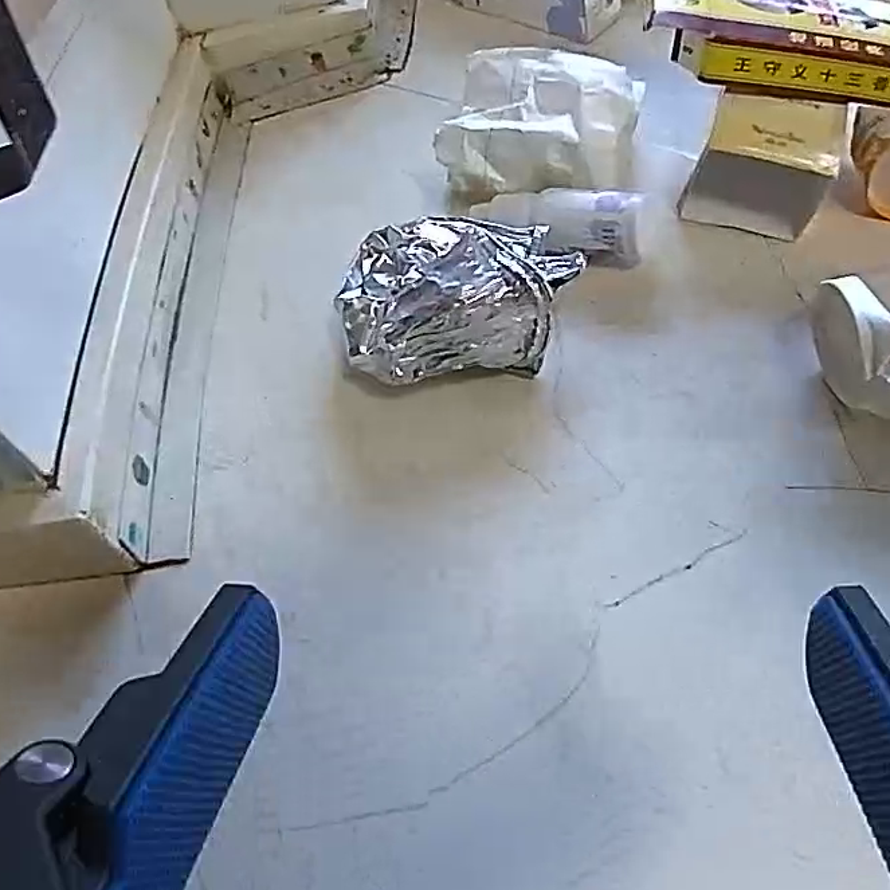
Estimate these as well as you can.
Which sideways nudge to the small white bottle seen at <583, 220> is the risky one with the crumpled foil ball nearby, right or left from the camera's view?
left
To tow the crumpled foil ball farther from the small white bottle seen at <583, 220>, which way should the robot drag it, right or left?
left
